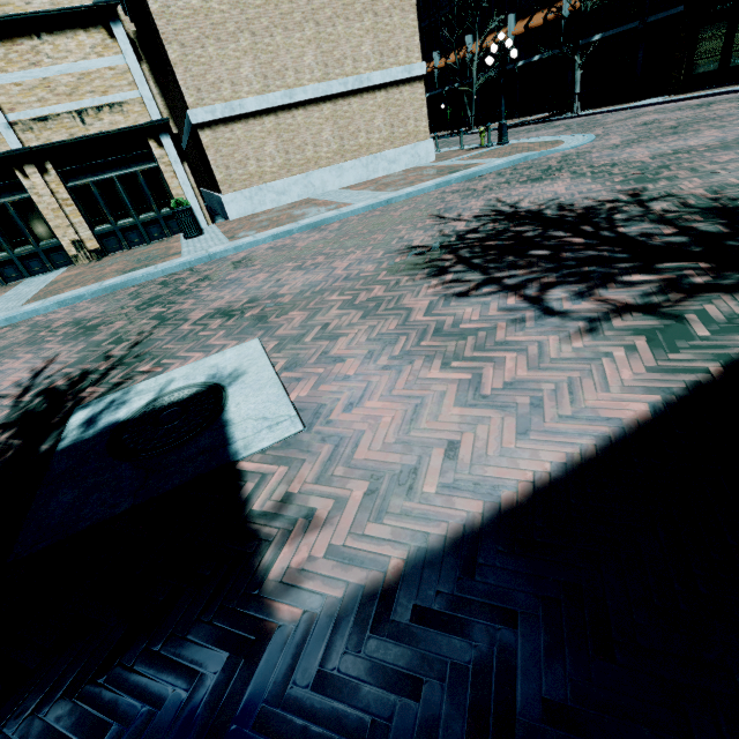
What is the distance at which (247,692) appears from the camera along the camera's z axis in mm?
1528

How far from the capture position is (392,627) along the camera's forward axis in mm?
1612

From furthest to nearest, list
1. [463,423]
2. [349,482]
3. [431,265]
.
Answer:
[431,265] > [463,423] > [349,482]

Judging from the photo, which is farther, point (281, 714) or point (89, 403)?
point (89, 403)

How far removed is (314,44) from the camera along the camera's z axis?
42.8ft

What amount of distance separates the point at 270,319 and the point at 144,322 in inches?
101

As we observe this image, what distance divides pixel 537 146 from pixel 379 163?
20.2 ft

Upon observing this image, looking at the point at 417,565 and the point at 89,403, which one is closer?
the point at 417,565

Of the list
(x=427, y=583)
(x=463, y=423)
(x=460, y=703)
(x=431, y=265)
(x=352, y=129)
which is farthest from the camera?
(x=352, y=129)

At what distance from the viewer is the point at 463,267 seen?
5.07m

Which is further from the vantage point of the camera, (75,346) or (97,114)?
(97,114)

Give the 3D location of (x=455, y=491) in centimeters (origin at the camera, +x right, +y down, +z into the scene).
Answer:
(49, 70, 212)

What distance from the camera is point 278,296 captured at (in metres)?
5.71

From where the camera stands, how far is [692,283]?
3469mm

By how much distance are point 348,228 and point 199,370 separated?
6.02 meters

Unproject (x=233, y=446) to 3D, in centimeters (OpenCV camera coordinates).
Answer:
(-105, 60, 287)

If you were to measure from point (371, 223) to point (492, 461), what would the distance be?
7.69 m

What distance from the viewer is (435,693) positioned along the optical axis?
55.1 inches

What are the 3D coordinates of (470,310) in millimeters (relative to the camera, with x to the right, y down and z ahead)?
(1082, -637, 3957)

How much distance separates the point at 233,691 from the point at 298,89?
651 inches

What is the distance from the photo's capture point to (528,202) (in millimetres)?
7277

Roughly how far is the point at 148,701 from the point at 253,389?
2.30 meters

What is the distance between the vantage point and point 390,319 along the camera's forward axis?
165 inches
